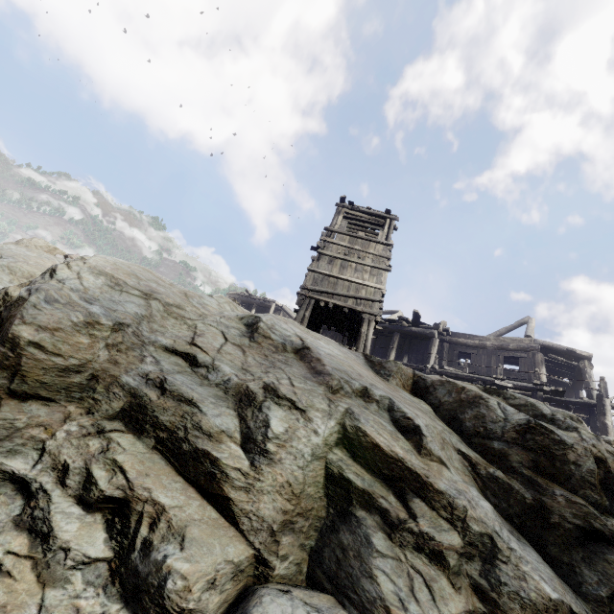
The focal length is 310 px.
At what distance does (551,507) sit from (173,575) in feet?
18.6

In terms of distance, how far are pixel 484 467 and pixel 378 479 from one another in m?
2.51

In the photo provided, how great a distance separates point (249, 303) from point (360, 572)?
3329 centimetres

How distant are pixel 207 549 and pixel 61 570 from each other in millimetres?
1350

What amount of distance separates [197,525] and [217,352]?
2.22 meters

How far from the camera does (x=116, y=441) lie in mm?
3615

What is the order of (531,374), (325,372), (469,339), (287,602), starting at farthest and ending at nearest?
(469,339) → (531,374) → (325,372) → (287,602)

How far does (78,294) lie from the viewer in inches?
167

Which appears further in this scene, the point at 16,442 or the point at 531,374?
the point at 531,374

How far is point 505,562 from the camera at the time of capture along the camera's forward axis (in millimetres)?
3975

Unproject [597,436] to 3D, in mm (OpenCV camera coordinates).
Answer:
(5240, 2347, 5543)

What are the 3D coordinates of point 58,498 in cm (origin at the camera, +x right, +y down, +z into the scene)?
(-261, 201, 322)

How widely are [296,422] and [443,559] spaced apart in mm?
2388

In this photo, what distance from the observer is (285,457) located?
3.89m

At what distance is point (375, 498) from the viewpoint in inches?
161

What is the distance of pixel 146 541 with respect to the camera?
312cm

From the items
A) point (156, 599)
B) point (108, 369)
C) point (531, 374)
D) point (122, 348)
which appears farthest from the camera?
point (531, 374)

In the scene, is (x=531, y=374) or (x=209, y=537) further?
(x=531, y=374)

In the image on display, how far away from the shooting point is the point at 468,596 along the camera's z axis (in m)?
3.75

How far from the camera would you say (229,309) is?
22.1ft

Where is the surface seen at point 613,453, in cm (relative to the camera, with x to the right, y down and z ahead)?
(558, 266, 559)

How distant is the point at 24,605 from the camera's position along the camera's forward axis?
2.71 m

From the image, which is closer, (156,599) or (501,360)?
(156,599)
